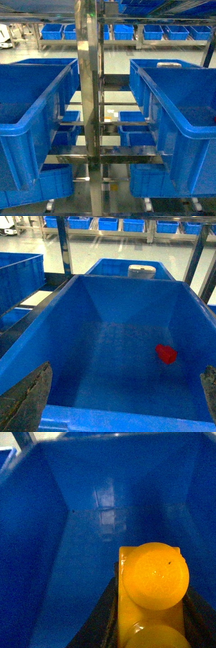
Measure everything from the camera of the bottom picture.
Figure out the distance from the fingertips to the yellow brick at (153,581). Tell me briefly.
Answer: 3.2 cm.
